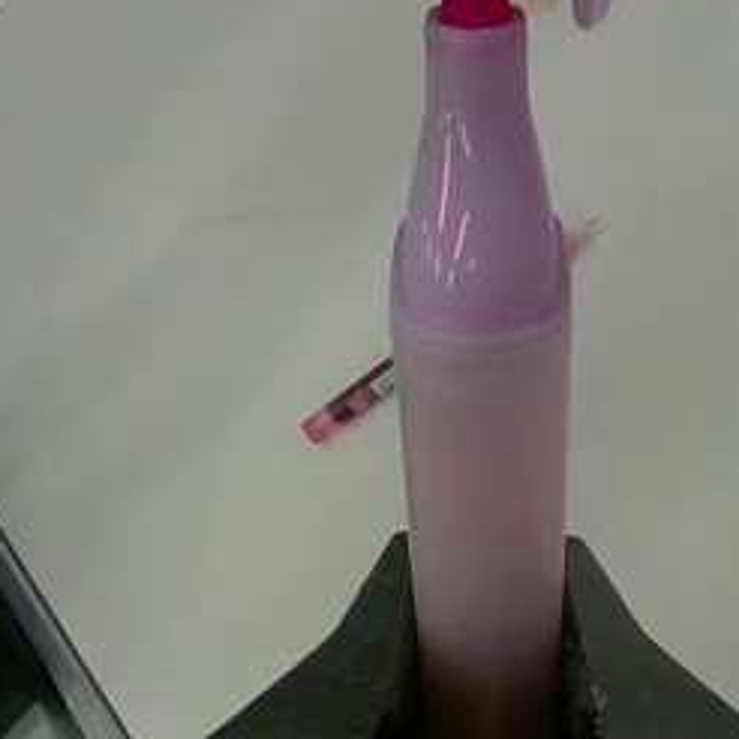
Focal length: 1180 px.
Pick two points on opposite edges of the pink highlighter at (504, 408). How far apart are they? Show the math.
Actual span ≈ 1.4 cm
Edge pixels: (401, 408), (566, 408)
Span in pixels = 566 − 401 = 165 px
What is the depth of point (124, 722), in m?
0.398
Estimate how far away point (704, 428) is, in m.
0.354
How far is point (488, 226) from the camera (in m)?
0.087
